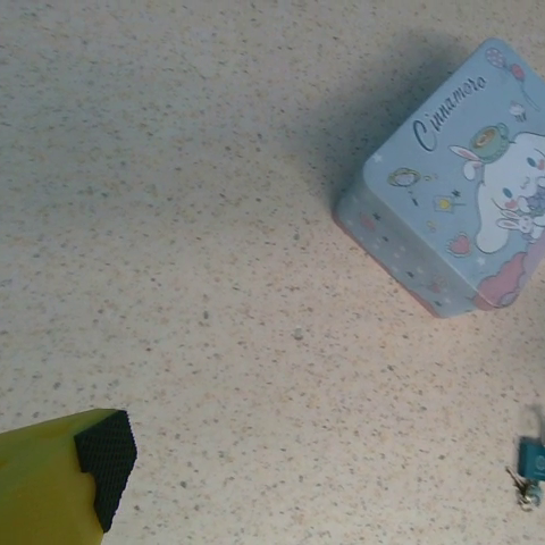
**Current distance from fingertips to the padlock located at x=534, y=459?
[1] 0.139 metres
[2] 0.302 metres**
[2]

